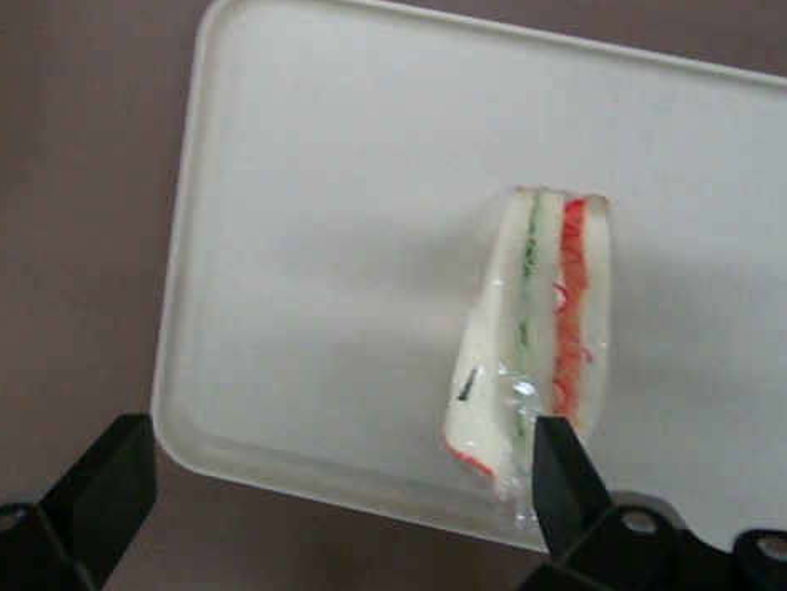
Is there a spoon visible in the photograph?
No, there is no spoon visible in the photograph.

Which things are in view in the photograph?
A wrapped sandwich, a pale tray, a brownish surface and black gripper fingers are in view.

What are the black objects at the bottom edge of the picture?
The fingers of a gripper

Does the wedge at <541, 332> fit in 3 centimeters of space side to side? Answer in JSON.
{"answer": false}

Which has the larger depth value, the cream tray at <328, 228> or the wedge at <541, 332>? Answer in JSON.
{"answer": "cream tray"}

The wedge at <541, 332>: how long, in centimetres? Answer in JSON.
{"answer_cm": 14.6}

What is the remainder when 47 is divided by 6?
The remainder is 5

